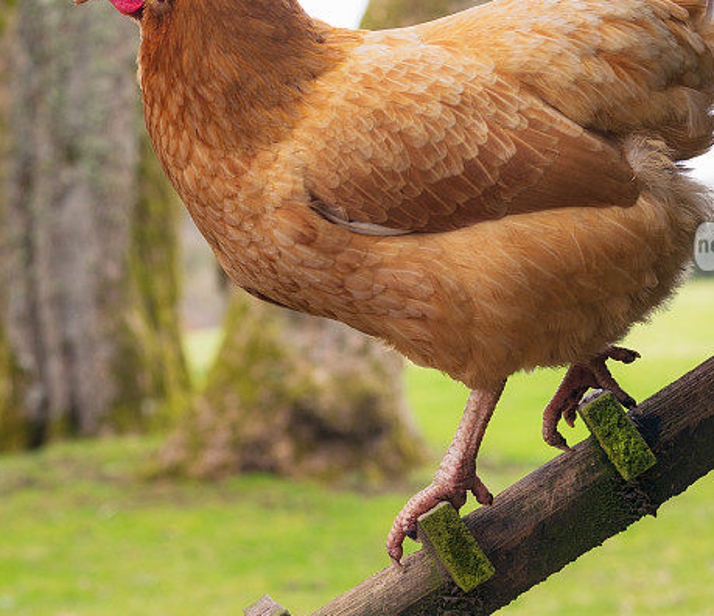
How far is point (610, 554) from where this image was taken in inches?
292

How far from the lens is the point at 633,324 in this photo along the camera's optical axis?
83.3 inches

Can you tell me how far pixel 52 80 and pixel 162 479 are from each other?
3.22 m

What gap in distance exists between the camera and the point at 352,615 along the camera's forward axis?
2243mm

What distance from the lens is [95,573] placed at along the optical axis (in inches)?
273

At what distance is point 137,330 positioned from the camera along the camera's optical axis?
10104mm

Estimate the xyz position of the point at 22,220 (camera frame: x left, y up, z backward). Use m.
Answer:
(2.74, 0.73, -9.64)

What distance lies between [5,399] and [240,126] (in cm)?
855

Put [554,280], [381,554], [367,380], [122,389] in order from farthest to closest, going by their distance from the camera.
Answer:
1. [122,389]
2. [367,380]
3. [381,554]
4. [554,280]

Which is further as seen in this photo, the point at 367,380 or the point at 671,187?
the point at 367,380

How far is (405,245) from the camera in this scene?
1.94 metres

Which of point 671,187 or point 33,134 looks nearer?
point 671,187

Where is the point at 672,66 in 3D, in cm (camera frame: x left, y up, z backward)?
(-58, 45, -209)

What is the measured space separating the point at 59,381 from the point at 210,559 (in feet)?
11.1

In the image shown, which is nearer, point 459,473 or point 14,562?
point 459,473

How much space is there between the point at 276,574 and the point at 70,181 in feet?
13.8

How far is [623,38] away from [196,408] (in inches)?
277

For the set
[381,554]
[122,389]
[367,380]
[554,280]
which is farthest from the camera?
[122,389]

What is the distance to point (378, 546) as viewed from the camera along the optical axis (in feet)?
23.3

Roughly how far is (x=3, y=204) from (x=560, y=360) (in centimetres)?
1100

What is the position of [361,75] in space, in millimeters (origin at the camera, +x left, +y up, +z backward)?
(-8, 405, -2007)

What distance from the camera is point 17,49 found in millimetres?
9250

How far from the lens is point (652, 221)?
199cm
